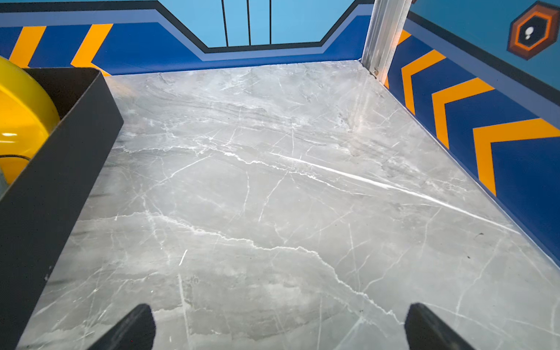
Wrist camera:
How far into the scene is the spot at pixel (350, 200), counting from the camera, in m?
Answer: around 0.227 m
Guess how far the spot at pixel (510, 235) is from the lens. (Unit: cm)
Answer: around 20.7 cm
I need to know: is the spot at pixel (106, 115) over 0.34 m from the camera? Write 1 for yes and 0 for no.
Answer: 0
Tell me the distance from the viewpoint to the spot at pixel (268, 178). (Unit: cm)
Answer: around 24.1 cm
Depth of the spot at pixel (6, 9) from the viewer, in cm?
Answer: around 32.3 cm
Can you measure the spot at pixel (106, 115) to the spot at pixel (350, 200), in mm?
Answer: around 244 mm
